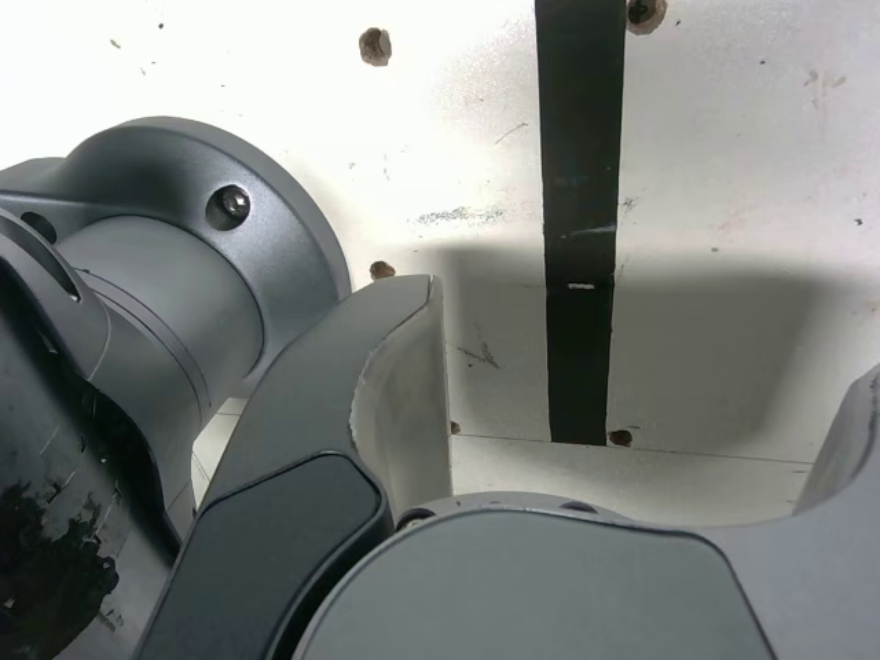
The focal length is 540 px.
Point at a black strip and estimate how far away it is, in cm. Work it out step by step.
Position in the image: (580, 219)
Endpoints: (543, 222), (616, 222)
Apparent size = 616 − 543 = 73 px
True size ≈ 2.0 cm
Depth = focal length × true size / apparent size = 540 × 2.0 / 73 = 14.8 cm
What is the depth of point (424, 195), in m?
0.156
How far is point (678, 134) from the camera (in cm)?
13.1
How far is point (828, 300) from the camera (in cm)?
14.7
